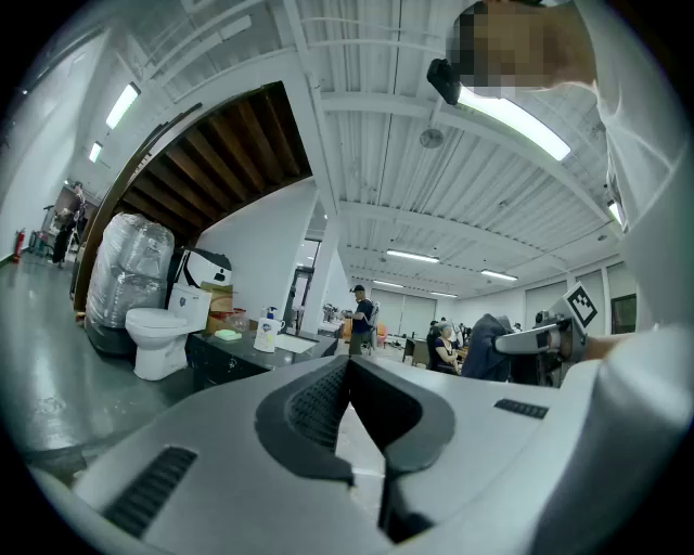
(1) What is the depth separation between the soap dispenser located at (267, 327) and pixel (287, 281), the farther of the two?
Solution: 1.2 meters
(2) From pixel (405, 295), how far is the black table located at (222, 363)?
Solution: 5.5 meters
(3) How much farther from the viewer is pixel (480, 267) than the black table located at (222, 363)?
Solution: 3.3 meters
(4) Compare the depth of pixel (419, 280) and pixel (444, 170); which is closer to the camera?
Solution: pixel (444, 170)
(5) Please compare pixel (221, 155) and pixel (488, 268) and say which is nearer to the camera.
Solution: pixel (221, 155)
